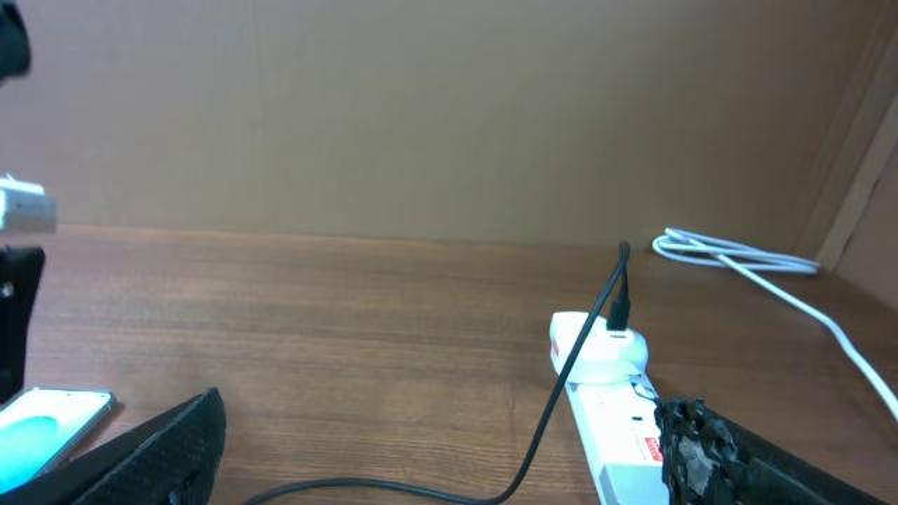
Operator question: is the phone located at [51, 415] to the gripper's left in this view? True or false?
true

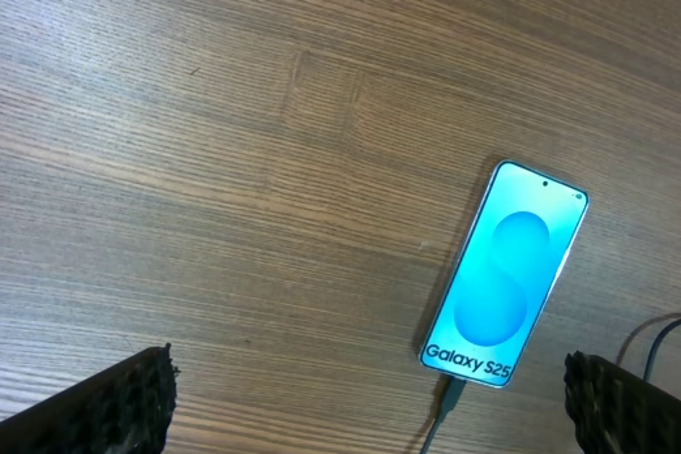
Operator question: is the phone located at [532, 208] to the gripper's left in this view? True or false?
false

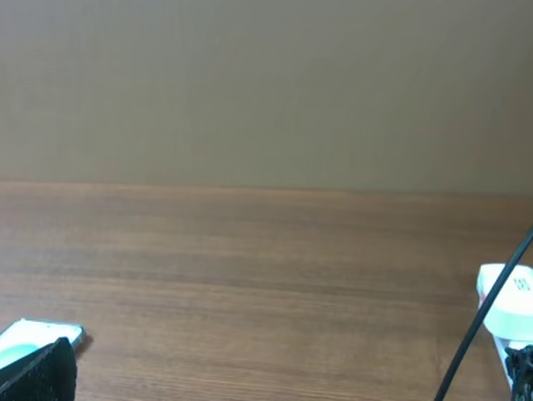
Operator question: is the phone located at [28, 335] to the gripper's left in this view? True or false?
true

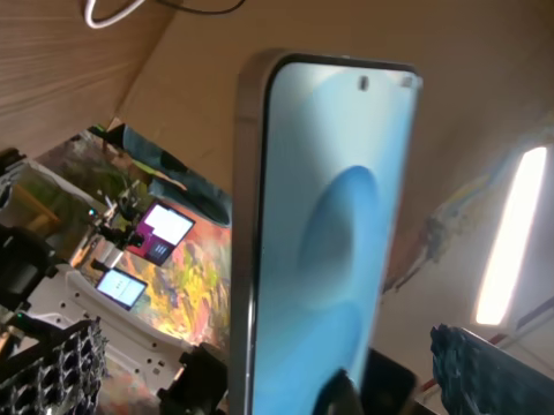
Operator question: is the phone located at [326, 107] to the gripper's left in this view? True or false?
false

